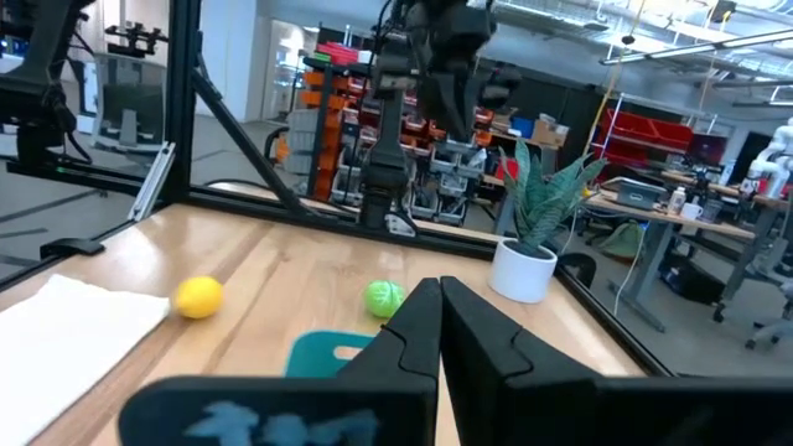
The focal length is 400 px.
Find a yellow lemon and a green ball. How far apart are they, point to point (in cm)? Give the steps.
Yellow lemon: pixel (200, 292), depth ≈ 38.0 cm
Green ball: pixel (384, 295), depth ≈ 45.6 cm
Offset in the image plane ≈ 17.5 cm
Depth offset = 45.6 - 38.0 = 7.6 cm
Straight-line distance = sqrt(offset in the image plane^2 + depth offset^2) = sqrt(17.5^2 + 7.6^2) = 19.1 cm
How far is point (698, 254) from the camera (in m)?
3.384
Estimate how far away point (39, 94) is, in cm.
59.6
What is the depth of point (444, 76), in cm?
45.7
